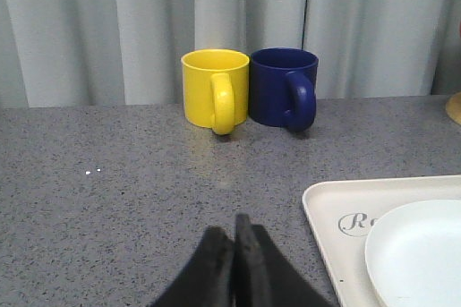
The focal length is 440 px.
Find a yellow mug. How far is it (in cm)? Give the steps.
Location: (215, 73)
Edge pixels: (183, 91), (247, 91)
Apparent size = 247 − 183 = 64 px
True size ≈ 8.3 cm
Depth = focal length × true size ÷ apparent size = 440 × 8.3 ÷ 64 = 57.1 cm
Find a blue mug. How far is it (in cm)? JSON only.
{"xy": [282, 72], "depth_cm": 53.5}
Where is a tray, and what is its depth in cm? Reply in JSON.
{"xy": [342, 209], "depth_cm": 42.0}
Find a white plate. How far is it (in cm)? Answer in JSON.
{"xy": [441, 257], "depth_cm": 36.3}
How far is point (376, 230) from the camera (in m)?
0.369
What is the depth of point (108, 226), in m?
0.401
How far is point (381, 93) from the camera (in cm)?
66.9
